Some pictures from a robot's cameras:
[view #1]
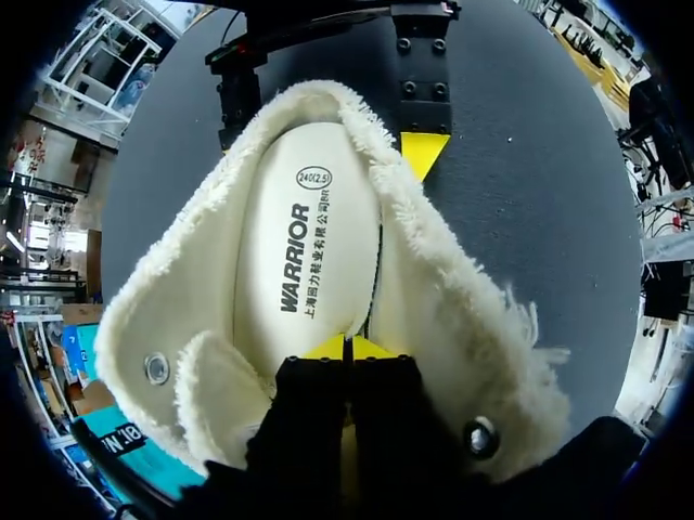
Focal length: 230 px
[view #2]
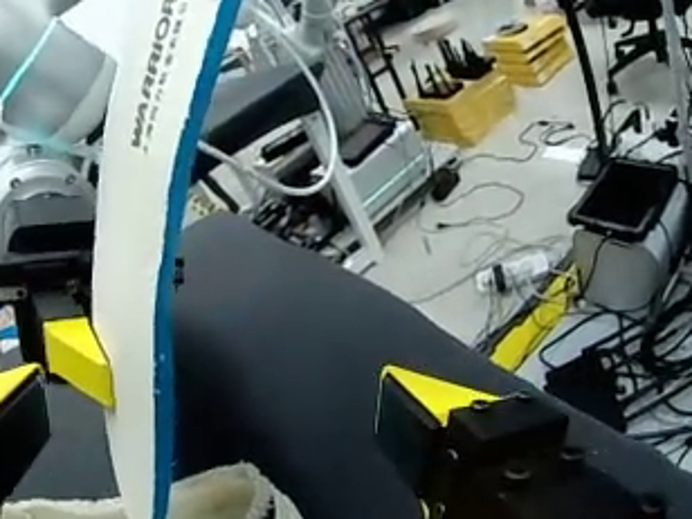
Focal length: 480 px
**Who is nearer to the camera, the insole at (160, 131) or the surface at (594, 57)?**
the insole at (160, 131)

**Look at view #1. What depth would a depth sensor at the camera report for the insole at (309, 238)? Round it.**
10 centimeters

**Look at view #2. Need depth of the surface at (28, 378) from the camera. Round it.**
9 centimeters

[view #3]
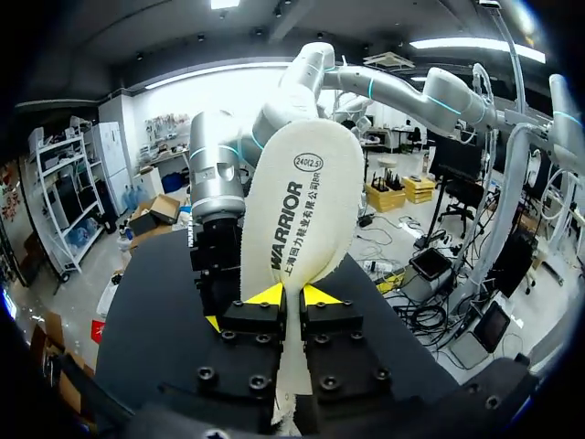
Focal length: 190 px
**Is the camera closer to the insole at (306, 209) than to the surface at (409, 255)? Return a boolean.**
true

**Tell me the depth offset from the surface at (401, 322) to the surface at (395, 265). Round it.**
111 centimeters

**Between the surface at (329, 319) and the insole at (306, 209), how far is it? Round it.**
6 centimeters

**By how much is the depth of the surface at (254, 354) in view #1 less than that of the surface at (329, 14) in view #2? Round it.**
163 centimeters

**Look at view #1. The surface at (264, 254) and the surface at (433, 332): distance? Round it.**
8 centimeters

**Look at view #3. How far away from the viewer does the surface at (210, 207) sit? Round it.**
28 centimeters

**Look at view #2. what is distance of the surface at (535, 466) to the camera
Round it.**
7 centimeters

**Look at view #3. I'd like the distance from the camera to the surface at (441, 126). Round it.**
35 centimeters

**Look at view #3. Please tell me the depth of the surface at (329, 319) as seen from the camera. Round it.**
7 centimeters

